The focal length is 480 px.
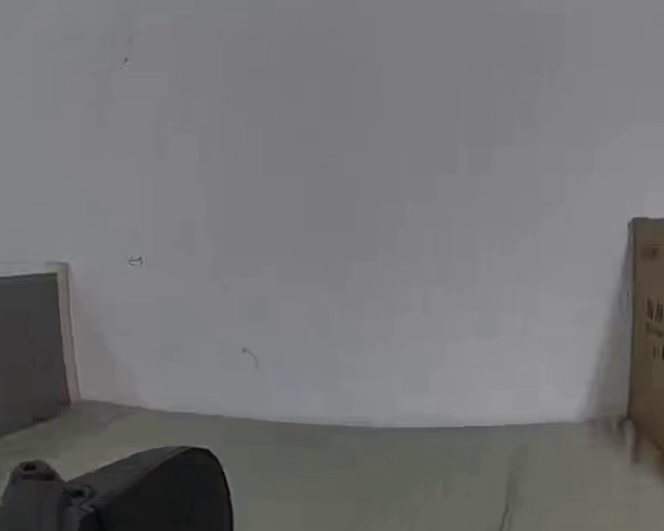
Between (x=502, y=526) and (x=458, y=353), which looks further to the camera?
(x=458, y=353)

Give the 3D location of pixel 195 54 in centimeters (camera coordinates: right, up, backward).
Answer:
(-39.0, 53.4, -118.4)

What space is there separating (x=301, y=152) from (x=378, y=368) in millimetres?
537

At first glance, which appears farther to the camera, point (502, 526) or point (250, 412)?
point (250, 412)

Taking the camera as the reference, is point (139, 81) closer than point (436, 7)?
No

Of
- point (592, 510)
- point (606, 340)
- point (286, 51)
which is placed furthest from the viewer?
point (286, 51)

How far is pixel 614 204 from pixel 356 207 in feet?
2.001

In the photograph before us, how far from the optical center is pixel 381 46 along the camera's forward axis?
3.511ft

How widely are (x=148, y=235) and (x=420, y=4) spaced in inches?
35.30

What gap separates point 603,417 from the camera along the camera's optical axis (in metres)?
0.985

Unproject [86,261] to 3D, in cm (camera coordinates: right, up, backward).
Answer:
(-70.8, 0.0, -128.9)

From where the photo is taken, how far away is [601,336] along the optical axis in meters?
0.990

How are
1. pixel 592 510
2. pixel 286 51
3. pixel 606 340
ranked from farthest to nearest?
pixel 286 51 > pixel 606 340 > pixel 592 510

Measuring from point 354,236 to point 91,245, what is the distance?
760 millimetres

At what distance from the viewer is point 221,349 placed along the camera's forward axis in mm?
1200

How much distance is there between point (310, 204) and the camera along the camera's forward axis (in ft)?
3.700

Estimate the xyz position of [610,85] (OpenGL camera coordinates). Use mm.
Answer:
(640, 434, -940)

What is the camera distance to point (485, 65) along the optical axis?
101.4 cm

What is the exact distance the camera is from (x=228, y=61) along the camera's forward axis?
1162 mm

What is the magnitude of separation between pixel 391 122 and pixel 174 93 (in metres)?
0.591

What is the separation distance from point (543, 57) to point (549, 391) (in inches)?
31.80

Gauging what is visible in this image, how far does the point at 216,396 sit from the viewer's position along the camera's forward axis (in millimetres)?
1210

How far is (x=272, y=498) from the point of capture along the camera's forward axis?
786 millimetres
